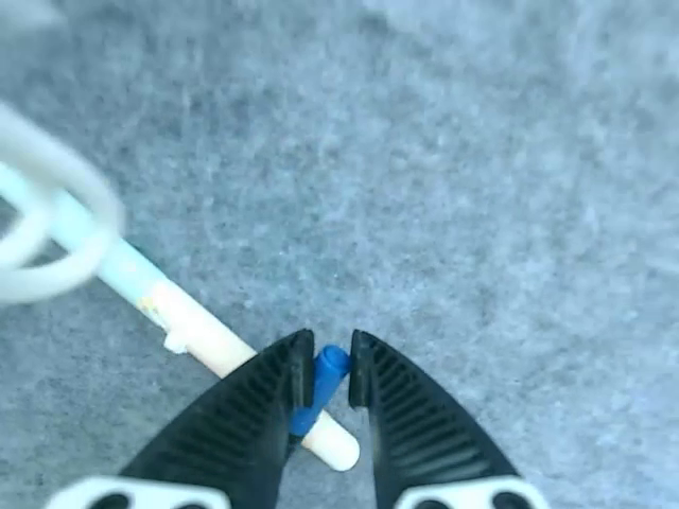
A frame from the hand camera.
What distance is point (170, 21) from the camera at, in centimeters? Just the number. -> 11.8
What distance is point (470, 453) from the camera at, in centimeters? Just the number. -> 8.5
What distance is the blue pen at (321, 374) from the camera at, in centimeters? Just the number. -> 12.0
